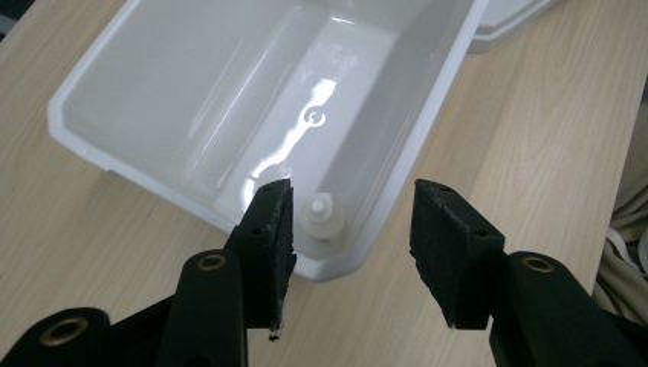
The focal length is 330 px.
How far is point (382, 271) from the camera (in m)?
0.261
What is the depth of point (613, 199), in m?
0.265
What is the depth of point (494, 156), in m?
0.281
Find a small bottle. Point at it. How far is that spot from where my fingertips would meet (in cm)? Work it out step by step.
Where the fingertips would meet: at (354, 202), depth ≈ 11.2 cm
Small bottle: at (320, 217), depth ≈ 25.2 cm
Forward = object depth − fingertip depth = 25.2 − 11.2 = 14.0 cm
Right of the fingertips ≈ -1.2 cm
Down from the fingertips ≈ 2.0 cm
Straight-line distance = √(forward² + right² + down²) = √(14.0² + (-1.2)² + 2.0²) = 14.2 cm
